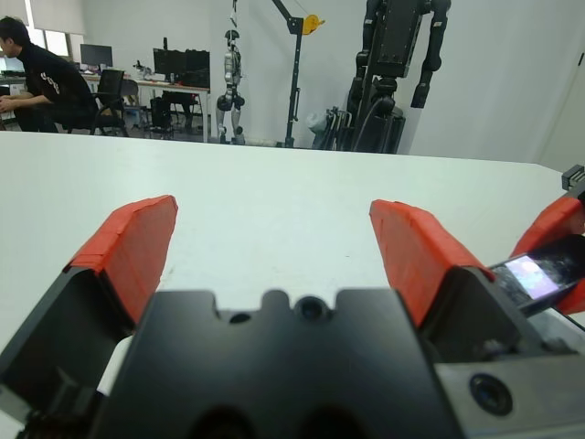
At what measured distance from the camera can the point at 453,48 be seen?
2.03m

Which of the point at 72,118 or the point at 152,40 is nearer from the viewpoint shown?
the point at 72,118

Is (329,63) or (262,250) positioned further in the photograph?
(329,63)

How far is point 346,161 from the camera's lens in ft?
1.69

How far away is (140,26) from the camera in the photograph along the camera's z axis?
3.33 metres

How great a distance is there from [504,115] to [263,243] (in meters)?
2.87

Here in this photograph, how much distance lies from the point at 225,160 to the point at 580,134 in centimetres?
286.9

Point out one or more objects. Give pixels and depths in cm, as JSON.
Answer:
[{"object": "seated person", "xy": [37, 69], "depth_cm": 175.4}]

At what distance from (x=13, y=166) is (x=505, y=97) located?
116.90 inches

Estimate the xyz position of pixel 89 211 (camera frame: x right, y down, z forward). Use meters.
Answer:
(-0.182, -0.019, 0.266)

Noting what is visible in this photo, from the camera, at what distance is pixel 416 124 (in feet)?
7.35

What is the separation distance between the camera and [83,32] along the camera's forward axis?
338.1 centimetres

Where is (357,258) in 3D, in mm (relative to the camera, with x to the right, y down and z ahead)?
(73, 24, 245)

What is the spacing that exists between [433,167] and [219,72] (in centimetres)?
305.9

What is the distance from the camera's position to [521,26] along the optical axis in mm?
1916

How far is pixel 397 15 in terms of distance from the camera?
1.48 meters

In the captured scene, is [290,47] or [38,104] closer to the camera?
[38,104]

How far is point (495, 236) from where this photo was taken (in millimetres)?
308
